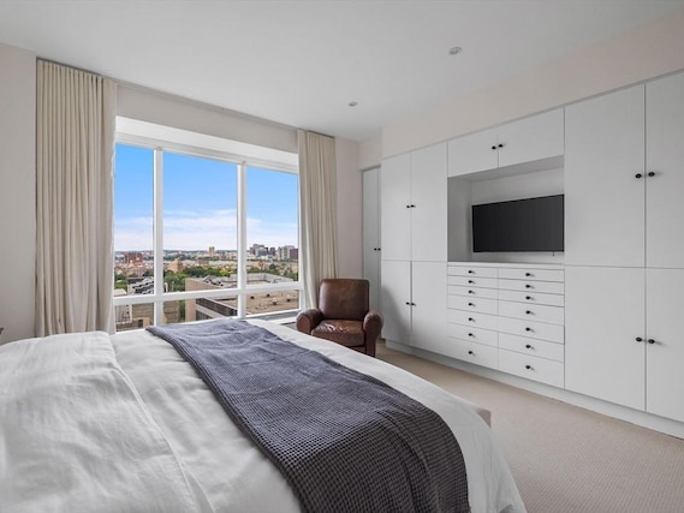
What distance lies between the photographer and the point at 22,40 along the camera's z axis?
2.45 meters

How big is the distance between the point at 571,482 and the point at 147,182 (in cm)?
427

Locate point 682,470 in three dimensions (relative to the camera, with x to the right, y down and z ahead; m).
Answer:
(1.92, 1.21, 2.07)

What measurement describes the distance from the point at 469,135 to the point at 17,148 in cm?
388

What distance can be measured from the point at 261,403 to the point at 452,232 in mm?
3051

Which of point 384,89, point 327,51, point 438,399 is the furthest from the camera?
point 384,89

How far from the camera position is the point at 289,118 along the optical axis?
3981 millimetres

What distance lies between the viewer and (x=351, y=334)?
3.54 meters

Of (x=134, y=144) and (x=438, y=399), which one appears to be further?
(x=134, y=144)

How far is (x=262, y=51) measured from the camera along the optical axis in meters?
2.66

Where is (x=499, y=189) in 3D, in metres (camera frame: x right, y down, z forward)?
(1.65, -0.71, 3.77)

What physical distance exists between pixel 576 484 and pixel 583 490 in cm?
5

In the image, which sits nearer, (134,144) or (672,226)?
(672,226)

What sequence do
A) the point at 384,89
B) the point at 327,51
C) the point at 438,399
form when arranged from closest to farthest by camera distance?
the point at 438,399 < the point at 327,51 < the point at 384,89

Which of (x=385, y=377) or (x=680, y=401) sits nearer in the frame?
(x=385, y=377)

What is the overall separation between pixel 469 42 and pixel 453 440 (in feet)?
8.87

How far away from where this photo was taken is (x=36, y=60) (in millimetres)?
2649

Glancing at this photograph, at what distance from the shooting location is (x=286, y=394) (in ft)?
4.49

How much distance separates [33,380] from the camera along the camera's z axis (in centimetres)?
129

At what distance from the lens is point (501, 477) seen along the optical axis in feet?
4.33

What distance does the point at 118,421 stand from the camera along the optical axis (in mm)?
1040

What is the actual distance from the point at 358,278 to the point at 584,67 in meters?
3.30

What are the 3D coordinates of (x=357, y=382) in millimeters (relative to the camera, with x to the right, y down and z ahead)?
(63, 530, 1472)
